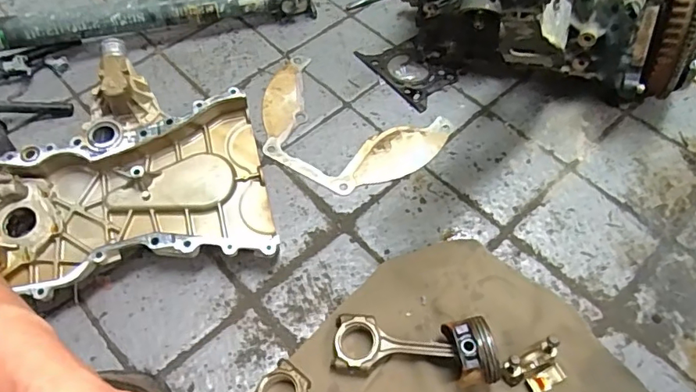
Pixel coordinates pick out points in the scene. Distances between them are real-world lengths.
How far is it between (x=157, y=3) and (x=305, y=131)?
1.005 feet

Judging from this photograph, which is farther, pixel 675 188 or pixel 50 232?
pixel 675 188

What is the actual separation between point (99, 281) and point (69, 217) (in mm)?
86

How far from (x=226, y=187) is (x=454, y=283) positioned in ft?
1.01

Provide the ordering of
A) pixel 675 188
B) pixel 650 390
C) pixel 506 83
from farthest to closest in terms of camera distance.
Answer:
pixel 506 83, pixel 675 188, pixel 650 390

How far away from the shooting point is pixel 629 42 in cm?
64.2

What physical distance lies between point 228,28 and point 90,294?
0.47 metres

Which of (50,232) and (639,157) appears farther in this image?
(639,157)

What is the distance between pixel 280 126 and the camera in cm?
73.0

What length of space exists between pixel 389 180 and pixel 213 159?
0.775 feet

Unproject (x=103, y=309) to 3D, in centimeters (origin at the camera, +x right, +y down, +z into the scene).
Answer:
(-28.6, 13.3, 58.2)

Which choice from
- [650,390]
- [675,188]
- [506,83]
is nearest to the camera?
[650,390]

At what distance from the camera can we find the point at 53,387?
0.753 ft

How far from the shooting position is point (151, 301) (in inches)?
23.39

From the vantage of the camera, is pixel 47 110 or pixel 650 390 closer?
pixel 650 390

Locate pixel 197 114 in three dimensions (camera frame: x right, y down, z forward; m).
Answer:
(-0.196, -0.106, 0.646)

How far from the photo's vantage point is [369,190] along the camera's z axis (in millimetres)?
681

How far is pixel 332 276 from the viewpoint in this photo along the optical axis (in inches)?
24.32

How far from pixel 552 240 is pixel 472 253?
110 mm

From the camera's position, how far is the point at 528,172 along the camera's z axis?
694 mm

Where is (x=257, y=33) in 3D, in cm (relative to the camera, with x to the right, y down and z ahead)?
(-15.0, -26.9, 82.2)

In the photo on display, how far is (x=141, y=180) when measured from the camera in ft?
2.02

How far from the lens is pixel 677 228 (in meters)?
0.65
